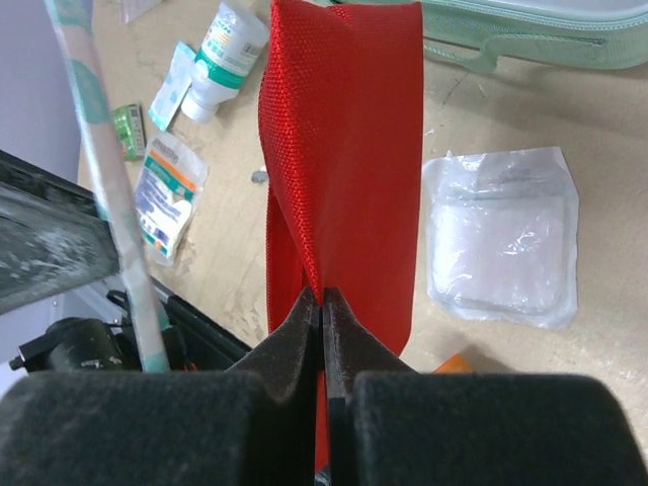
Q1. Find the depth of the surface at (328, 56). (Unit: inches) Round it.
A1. 4 inches

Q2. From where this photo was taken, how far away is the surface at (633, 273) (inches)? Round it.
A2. 10 inches

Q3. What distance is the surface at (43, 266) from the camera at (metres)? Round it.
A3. 0.10 metres

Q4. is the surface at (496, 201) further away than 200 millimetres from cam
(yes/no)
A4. yes

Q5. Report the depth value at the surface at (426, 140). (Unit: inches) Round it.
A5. 12 inches

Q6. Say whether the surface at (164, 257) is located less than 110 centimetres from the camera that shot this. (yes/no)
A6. yes

